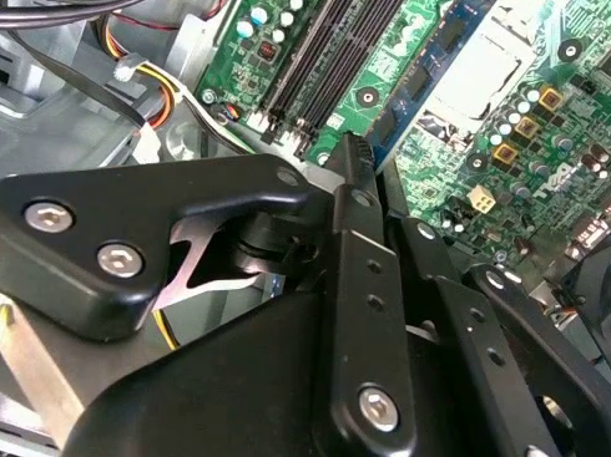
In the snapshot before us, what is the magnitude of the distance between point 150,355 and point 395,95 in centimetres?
12.9

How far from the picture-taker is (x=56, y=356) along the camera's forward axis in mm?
71

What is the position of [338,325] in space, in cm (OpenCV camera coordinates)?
(0.5, 1.5, 7.8)

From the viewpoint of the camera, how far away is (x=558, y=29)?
235mm

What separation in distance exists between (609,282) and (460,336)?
194 millimetres

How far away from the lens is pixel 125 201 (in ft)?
0.284

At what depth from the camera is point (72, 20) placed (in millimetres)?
188

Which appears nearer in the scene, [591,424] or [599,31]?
[591,424]

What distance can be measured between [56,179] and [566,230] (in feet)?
0.981

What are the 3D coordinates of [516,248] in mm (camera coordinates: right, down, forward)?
(134, 13, 309)

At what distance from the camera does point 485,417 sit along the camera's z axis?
7.5 cm

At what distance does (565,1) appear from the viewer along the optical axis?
0.747 feet

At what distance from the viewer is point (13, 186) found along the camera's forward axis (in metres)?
0.078

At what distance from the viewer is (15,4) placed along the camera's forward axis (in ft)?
0.582

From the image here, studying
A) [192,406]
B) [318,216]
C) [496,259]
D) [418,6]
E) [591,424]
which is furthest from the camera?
[496,259]

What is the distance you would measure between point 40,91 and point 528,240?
30.0 centimetres

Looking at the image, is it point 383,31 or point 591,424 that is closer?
point 591,424

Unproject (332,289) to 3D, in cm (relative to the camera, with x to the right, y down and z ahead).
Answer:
(0.5, 1.1, 8.8)

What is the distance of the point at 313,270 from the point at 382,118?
0.084 metres

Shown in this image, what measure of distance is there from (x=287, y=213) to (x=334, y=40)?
0.155 meters

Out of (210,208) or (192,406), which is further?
(210,208)

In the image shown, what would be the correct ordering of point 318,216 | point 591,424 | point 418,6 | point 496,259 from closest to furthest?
point 591,424 → point 318,216 → point 418,6 → point 496,259

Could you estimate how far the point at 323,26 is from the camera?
0.233 meters
